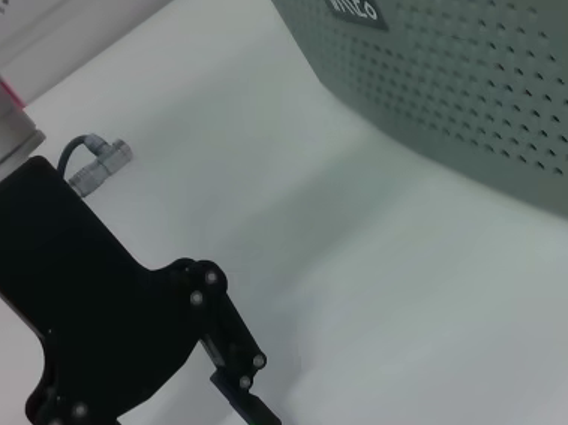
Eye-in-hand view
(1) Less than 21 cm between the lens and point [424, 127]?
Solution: No
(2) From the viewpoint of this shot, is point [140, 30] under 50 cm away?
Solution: No
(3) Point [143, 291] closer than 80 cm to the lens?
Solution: Yes
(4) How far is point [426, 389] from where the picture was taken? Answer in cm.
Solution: 37.2 cm
